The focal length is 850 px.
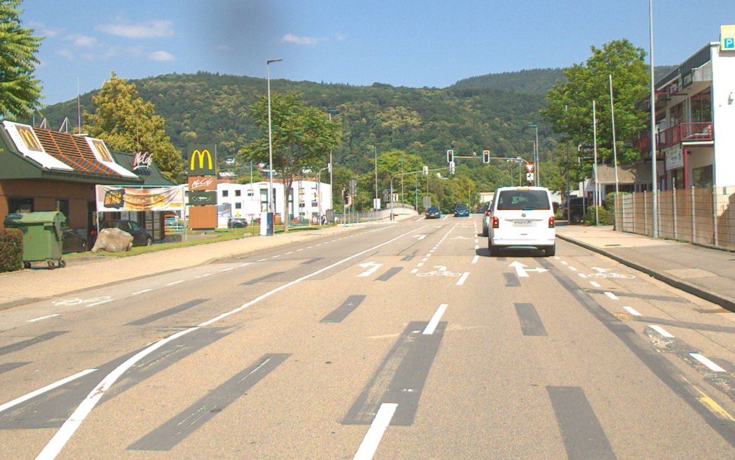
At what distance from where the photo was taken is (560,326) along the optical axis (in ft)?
34.1

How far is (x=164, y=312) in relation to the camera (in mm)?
13193

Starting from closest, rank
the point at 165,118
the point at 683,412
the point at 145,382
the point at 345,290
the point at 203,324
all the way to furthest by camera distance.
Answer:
the point at 683,412 → the point at 145,382 → the point at 203,324 → the point at 345,290 → the point at 165,118

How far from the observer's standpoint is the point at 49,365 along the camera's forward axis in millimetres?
8922

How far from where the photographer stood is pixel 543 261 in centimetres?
2105

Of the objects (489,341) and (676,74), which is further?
(676,74)

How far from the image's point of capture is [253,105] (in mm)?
54175

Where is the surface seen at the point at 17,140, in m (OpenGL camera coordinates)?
(-14.38, 3.50, -35.41)

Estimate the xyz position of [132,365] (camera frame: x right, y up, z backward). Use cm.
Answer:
(-233, -128, -858)

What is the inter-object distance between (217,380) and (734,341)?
576 centimetres

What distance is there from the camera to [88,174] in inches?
1519

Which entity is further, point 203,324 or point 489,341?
point 203,324

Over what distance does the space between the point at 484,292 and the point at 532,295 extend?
911mm

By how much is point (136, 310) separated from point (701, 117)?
1580 inches

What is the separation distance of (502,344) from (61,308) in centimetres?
858

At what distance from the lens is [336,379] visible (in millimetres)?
7466

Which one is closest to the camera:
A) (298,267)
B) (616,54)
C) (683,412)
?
(683,412)

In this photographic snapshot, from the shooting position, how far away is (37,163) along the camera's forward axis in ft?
114

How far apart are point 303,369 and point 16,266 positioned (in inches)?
614

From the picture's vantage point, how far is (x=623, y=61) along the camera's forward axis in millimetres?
52520

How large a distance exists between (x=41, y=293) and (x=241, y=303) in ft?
18.1

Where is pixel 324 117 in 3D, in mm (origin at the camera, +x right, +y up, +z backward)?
(-2769, 6935, -54741)
